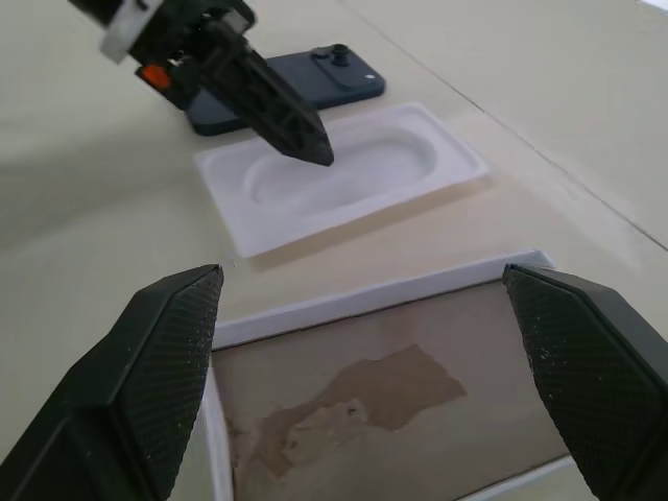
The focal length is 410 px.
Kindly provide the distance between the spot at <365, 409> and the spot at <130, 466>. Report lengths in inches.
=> 5
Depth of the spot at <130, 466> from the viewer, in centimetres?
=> 6
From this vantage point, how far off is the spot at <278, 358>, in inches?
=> 8
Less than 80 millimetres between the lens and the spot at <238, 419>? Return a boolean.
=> False
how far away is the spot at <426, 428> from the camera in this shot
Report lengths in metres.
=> 0.17
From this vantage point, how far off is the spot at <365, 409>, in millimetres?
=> 177
